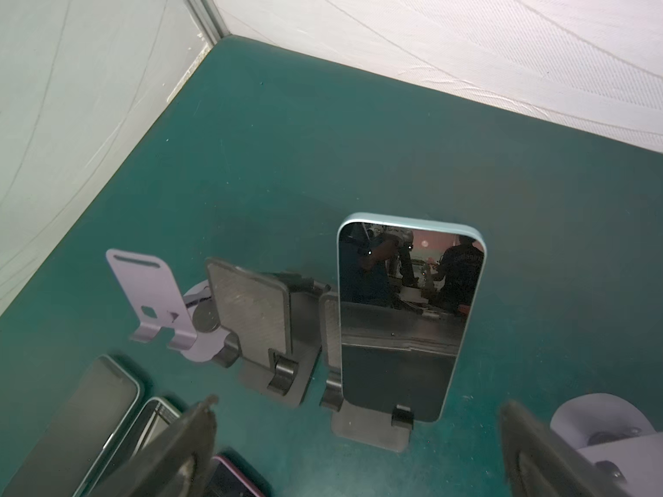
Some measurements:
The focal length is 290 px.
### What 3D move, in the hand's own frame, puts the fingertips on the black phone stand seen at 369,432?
0.5 in to the right; 6.3 in down; 3.9 in forward

